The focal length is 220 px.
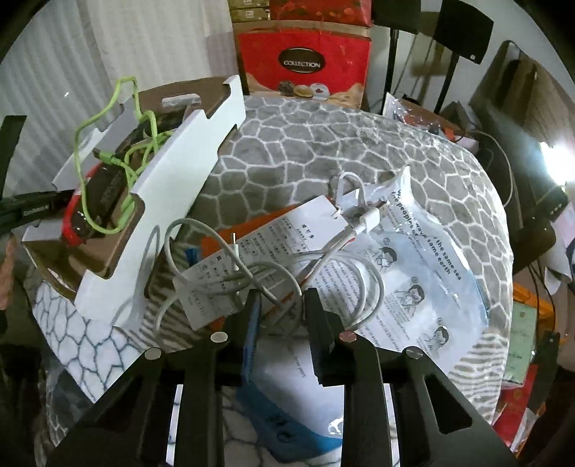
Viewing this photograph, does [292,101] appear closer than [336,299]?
No

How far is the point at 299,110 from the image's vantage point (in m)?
0.244

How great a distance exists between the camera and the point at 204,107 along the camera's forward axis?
0.230 metres

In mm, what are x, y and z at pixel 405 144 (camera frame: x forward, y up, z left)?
(214, 111, -144)

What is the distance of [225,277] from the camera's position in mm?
136

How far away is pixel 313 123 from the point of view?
9.07 inches

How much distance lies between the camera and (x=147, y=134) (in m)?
0.203

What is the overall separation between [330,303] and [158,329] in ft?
0.401

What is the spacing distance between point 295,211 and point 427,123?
2.043 feet

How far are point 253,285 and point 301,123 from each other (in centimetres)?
19.4

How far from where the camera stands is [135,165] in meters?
0.208

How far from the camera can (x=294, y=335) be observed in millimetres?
119

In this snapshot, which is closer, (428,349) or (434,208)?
(428,349)

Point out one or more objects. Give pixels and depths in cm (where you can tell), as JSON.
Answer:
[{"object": "coiled white cable", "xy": [287, 266]}, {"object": "grey patterned blanket", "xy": [306, 143], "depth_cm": 21.4}, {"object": "red gift bag", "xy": [306, 64], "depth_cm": 42.6}, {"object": "blue mask packet", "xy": [424, 272], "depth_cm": 13.6}, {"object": "printed leaflet", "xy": [251, 251], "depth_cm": 14.7}]

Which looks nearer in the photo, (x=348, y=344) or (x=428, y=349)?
(x=348, y=344)

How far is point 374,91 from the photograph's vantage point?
76.9 centimetres

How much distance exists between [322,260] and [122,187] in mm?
217

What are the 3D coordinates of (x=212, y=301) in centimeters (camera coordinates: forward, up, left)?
(13.1, -4.0, 4.4)
